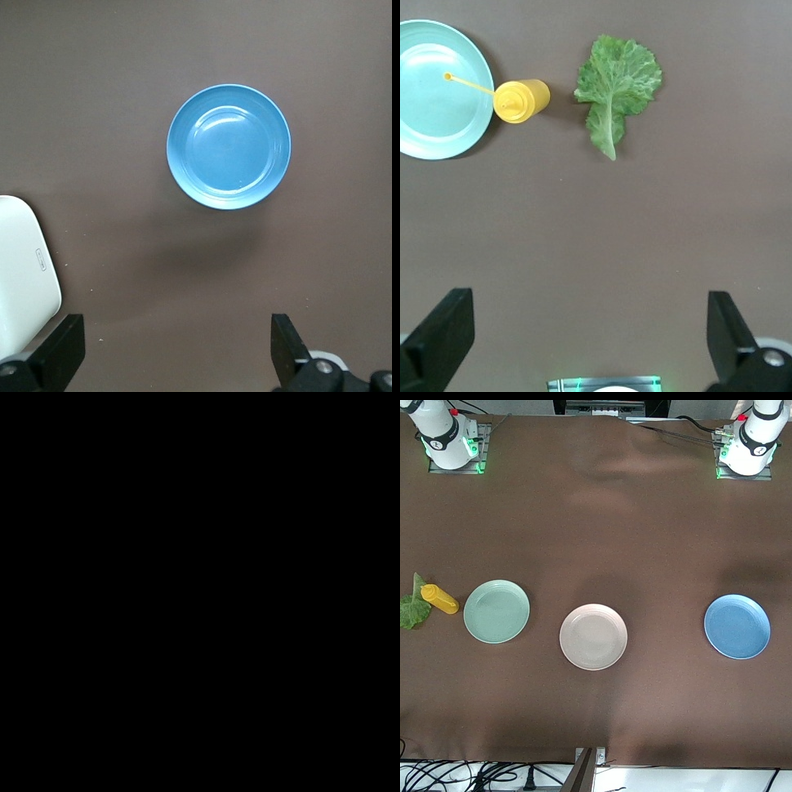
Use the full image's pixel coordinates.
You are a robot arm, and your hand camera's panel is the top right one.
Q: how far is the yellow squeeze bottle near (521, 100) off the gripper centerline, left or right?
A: left by 9.7 centimeters
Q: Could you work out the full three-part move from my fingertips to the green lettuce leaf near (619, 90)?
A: right by 1.3 centimeters, up by 10.3 centimeters, forward by 42.1 centimeters
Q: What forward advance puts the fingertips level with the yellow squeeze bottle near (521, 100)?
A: 29.7 centimeters
